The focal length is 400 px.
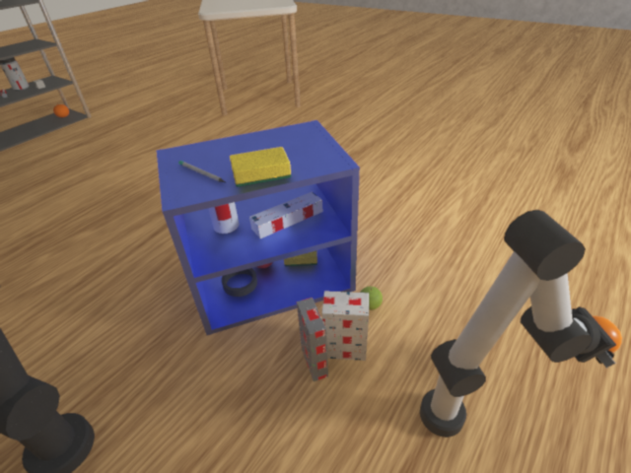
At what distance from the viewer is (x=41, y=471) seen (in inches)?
28.16

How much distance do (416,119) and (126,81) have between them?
183.4cm

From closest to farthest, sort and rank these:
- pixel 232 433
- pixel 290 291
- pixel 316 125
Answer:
1. pixel 232 433
2. pixel 316 125
3. pixel 290 291

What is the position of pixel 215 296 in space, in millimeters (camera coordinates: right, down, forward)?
(-265, 158, 1050)

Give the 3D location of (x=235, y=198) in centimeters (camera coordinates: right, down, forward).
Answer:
(-15.5, -7.3, 76.7)

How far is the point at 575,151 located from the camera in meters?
1.588

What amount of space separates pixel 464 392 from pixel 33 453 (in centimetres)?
77.2

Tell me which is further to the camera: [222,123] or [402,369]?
[222,123]

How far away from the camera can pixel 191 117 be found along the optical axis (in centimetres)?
201.3

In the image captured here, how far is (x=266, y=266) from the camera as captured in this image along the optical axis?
43.39 inches

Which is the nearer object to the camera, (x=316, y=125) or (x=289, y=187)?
(x=289, y=187)

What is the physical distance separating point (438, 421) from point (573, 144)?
1411 mm

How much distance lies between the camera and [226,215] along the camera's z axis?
924 millimetres

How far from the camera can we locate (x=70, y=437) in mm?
749

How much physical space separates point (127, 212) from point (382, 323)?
38.18 inches

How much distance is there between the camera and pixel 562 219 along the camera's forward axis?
1.261m

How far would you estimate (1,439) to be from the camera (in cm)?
79.7
